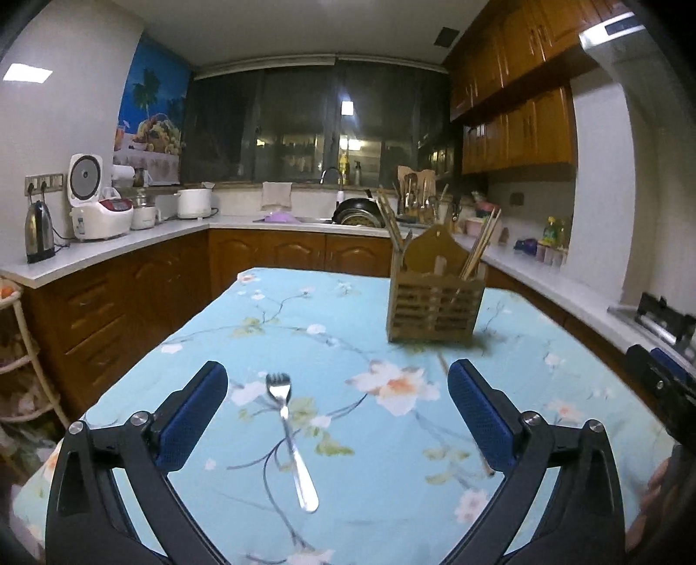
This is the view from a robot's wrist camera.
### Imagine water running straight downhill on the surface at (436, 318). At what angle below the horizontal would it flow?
89 degrees

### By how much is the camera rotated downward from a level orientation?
18 degrees

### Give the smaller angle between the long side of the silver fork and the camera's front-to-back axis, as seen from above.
23 degrees

